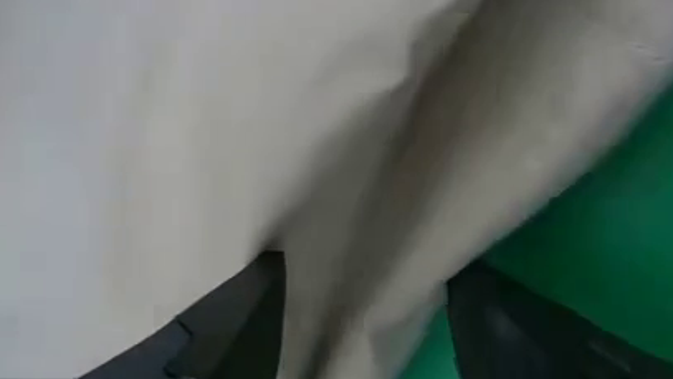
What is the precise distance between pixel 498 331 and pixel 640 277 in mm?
39

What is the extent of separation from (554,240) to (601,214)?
10 millimetres

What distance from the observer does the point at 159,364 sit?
0.061 metres

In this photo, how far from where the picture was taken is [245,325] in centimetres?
7.2

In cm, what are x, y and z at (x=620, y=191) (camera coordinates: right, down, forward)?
(5.5, 0.0, 10.5)

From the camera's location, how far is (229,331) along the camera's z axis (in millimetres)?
69

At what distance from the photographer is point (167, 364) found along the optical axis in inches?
2.39

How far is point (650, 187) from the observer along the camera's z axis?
102 millimetres

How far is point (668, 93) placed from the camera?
3.91 inches

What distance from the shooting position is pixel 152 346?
66 mm

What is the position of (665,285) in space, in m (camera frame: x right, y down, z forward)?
(0.061, 0.018, 0.102)

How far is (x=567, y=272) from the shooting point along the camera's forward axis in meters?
0.111

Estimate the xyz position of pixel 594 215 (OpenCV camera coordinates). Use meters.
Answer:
(0.051, 0.005, 0.108)

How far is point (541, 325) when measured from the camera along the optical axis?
0.073m

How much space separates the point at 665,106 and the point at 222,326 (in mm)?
88
